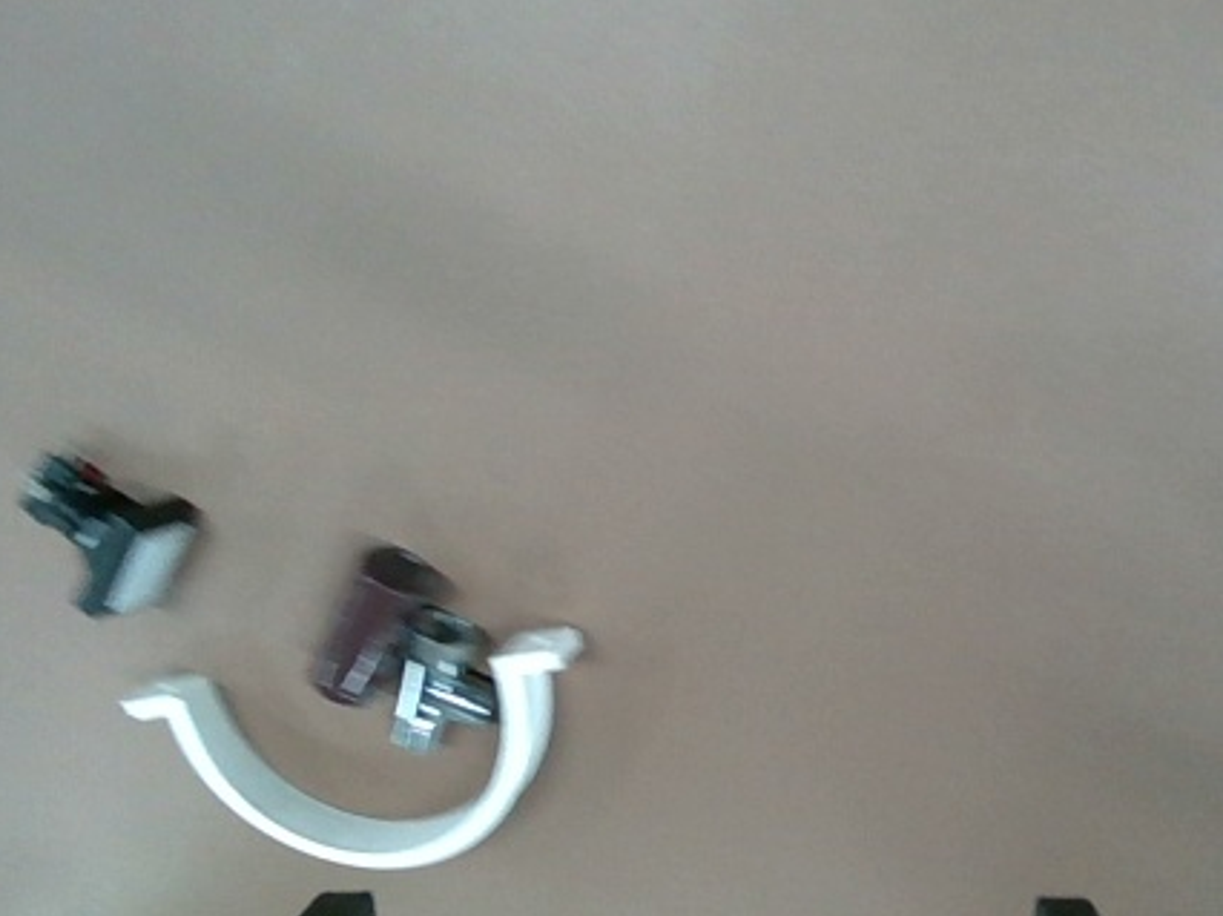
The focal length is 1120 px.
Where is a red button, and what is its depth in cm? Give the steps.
Location: (107, 526)
Edge pixels: (24, 511), (175, 573)
Size in the image = √((175 - 24)² + (573 - 511)²) = 163 px
Actual size ≈ 6.2 cm
Depth = focal length × actual size / size in the image = 1120 × 6.2 / 163 = 42.6 cm
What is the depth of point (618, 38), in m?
0.364
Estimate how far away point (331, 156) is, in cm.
39.2
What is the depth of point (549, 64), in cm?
37.0
